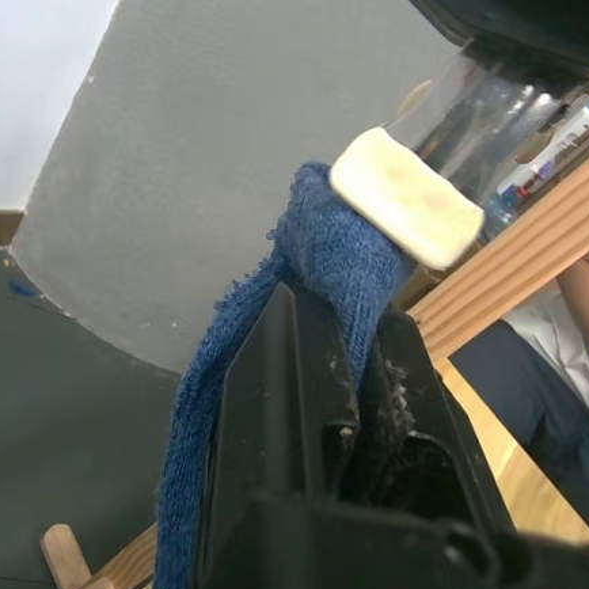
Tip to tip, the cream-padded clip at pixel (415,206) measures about 2.1 centimeters.
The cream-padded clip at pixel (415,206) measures 1.1 centimeters across.
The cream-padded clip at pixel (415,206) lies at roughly 7.3 centimeters from the camera.
